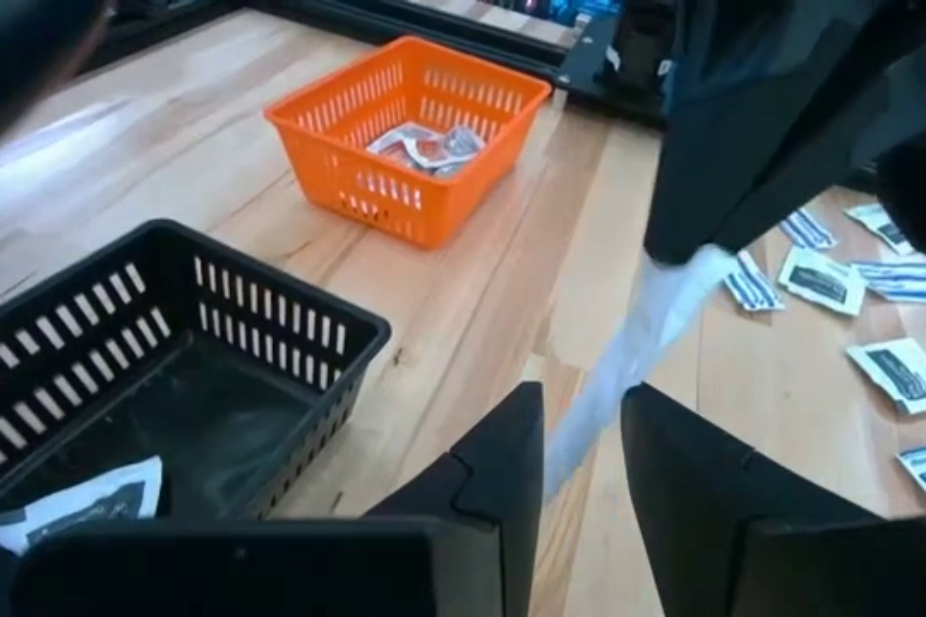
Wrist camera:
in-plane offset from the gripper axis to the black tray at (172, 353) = left: 17.2 centimeters, down: 4.5 centimeters
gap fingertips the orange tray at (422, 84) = 36.8 centimeters
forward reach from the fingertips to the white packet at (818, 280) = 26.9 centimeters
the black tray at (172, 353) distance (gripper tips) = 21.8 centimeters
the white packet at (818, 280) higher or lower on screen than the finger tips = higher
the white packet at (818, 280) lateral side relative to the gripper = right
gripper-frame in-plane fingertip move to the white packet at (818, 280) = right: 18.3 centimeters, down: 5.3 centimeters
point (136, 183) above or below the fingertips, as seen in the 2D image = above
